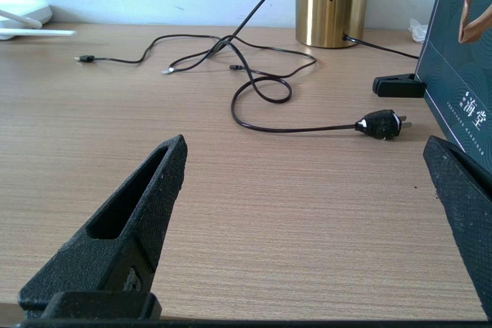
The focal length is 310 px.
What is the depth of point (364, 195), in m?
0.254
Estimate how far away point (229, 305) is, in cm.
18.5
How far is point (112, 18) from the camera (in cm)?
61.4
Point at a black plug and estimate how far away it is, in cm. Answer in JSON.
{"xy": [382, 124], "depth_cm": 30.0}
